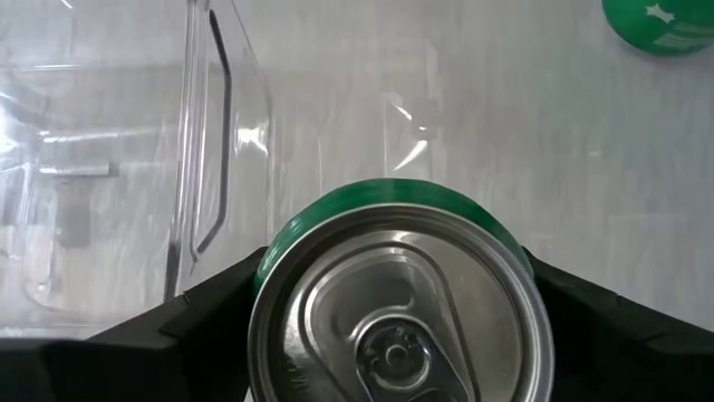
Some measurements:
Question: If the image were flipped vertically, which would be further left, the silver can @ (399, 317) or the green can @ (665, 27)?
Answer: The silver can

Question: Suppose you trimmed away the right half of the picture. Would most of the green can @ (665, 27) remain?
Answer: No

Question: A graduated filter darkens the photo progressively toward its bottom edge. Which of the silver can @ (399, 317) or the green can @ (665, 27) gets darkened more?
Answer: The silver can

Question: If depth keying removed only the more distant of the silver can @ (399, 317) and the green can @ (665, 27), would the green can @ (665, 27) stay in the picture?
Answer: No

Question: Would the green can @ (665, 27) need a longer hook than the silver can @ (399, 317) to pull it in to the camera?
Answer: Yes

